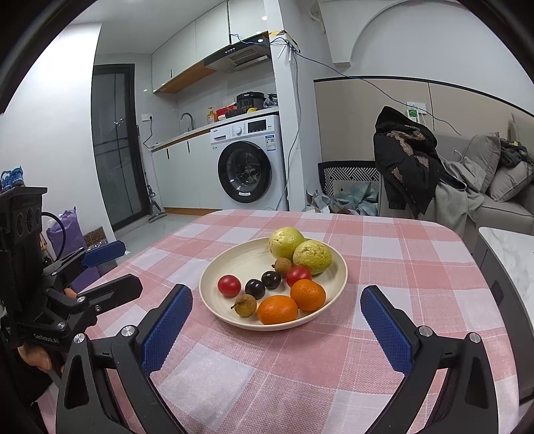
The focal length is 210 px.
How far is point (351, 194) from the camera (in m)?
1.722
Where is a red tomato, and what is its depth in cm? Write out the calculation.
Location: (229, 285)
Opposite edges: (221, 293), (237, 277)
Size in pixels = √((237 − 221)² + (293 − 277)²) = 23 px
Actual size ≈ 2.9 cm
Depth = focal length × actual size ÷ size in pixels = 210 × 2.9 ÷ 23 = 26.5 cm
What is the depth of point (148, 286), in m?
0.293
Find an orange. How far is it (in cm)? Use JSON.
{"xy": [277, 309], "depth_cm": 19.0}
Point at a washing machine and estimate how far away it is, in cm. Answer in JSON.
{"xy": [247, 151], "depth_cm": 144.5}
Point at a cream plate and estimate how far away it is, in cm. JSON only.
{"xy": [249, 259], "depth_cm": 33.9}
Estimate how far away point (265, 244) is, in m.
0.355
